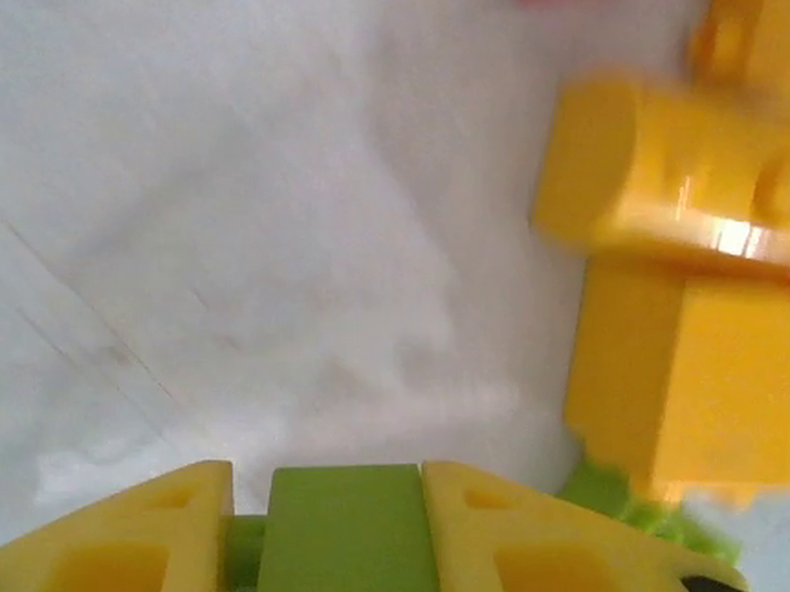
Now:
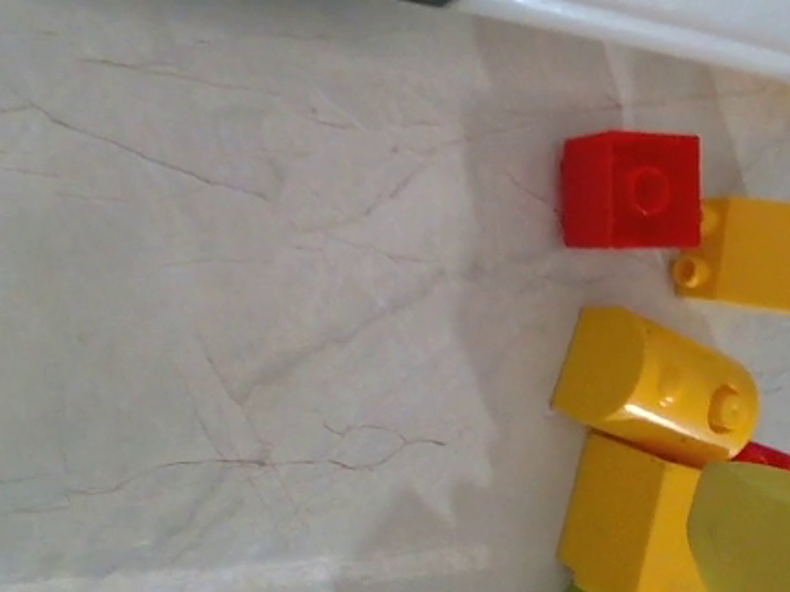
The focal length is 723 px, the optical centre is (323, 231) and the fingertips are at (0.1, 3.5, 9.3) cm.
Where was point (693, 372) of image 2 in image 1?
[722, 142]
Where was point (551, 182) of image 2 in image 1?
out of view
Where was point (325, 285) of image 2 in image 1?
[156, 98]
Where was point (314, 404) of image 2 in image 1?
[174, 268]
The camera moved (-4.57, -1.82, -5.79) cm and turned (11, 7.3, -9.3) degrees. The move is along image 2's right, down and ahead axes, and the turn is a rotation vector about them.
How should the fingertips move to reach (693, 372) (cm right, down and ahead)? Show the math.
Same point in image 1: (722, 142)
Lens distortion: small
With the camera's turn undone = (722, 142) rotated by (-11, -7.3, 9.3) degrees = (608, 337)
Shift in x = 608 - 693 = -85 px
Pixels from centre = 608 - 323 = 285 px
Depth = (focal length × move right - pixels from centre × move ahead) / shift = (723 × (-4.57) - 285 × (-5.79)) / (-85) = (-3304.11 - (-1650.15)) / (-85) = -1653.96 / (-85) = 19.5 cm
Right of the camera ≈ 10.2 cm
Down from the camera ≈ 3.8 cm
From the fingertips = (right, down, depth) - fingertips = (10.2, 3.8, 19.5) - (0.1, 3.5, 9.3) = (10.1, 0.3, 10.2) cm
Between the fingers? no
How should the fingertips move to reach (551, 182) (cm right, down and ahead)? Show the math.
Same point in image 1: out of view, so can't triangulate
Depth ≈ 21.1 cm
Right of the camera = (x - centre x) × depth / focal length = (551 - 323) × 21.1 / 723 = 6.7 cm
Down from the camera = (y - centre y) × depth / focal length = (182 - 231) × 21.1 / 723 = -1.4 cm
From the fingertips = (right, down, depth) - fingertips = (6.7, -1.4, 21.1) - (0.1, 3.5, 9.3) = (6.6, -4.9, 11.8) cm
Between the fingers? no
